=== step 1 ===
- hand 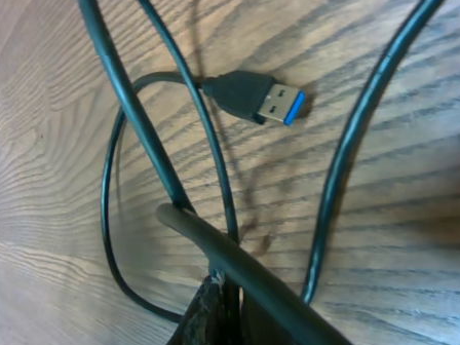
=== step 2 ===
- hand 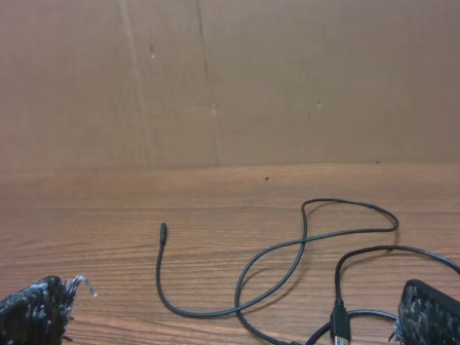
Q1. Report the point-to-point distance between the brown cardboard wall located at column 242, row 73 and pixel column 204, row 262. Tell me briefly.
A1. About 34.1 centimeters.

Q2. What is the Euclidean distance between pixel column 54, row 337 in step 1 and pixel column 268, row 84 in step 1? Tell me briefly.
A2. Close to 43.2 centimeters.

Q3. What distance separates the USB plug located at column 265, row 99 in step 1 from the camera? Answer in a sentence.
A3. I'd estimate 11.6 centimeters.

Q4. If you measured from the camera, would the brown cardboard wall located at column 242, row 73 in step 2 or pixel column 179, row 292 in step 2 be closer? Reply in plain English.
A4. Pixel column 179, row 292 in step 2, by the look of it.

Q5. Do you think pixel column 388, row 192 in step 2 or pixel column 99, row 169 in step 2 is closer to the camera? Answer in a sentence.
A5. That's pixel column 388, row 192 in step 2.

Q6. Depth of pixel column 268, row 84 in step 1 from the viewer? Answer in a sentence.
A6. The camera is 11.5 centimeters from pixel column 268, row 84 in step 1.

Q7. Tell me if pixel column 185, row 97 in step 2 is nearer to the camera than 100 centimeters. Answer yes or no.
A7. yes

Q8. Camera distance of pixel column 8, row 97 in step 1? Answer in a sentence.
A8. The depth is 34.7 centimeters.

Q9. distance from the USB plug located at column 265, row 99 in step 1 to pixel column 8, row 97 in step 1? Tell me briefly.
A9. 33.7 centimeters

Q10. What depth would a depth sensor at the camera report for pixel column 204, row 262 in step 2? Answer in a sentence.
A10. I'd say 40.2 centimeters.

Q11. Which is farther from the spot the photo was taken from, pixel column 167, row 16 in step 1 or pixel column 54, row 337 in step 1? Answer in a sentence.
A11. It would be pixel column 54, row 337 in step 1.

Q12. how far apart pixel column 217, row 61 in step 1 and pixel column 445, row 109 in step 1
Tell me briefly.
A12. Estimated: 8.7 centimeters.

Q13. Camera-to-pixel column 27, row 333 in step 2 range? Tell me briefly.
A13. 7.9 centimeters or so.

